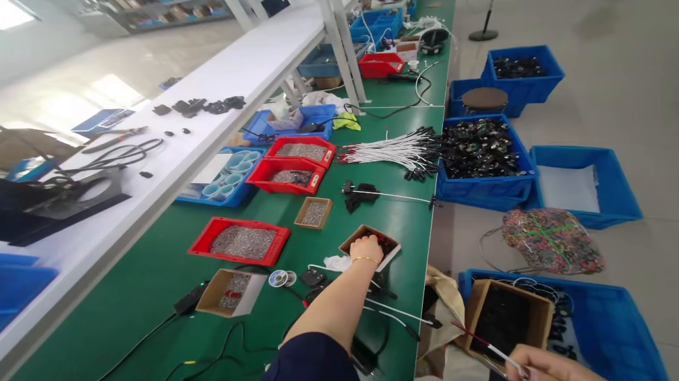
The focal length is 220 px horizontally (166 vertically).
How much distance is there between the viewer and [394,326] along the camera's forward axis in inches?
21.15

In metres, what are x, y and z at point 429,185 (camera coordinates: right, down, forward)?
(0.334, -0.025, 0.764)

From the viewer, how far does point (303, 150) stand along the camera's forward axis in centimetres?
95.1

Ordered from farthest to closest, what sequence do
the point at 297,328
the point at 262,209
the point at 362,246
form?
the point at 262,209, the point at 362,246, the point at 297,328

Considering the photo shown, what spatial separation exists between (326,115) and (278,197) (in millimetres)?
612

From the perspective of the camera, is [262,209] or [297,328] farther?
[262,209]

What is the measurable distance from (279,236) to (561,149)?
1707 mm

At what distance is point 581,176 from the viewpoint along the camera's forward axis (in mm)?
1263

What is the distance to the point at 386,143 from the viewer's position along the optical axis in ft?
3.169

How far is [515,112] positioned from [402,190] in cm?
170.2

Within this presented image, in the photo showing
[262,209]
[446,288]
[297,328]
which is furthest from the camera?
[262,209]

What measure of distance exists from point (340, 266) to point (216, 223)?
0.465 metres

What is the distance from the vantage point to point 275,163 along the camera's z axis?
0.934 m

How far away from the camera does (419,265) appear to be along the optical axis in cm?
62.6

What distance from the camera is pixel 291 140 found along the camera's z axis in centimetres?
97.3

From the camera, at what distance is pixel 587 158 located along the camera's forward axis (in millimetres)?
1168

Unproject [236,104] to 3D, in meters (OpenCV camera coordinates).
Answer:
(-0.215, -0.245, 0.496)

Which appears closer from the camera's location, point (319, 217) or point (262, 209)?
point (319, 217)

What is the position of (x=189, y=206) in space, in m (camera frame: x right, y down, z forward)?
(-0.614, 0.088, 0.999)

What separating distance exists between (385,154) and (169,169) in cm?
67.7

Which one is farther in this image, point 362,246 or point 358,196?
point 358,196

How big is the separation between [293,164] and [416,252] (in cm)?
64.8

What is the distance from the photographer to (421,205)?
71.0 cm
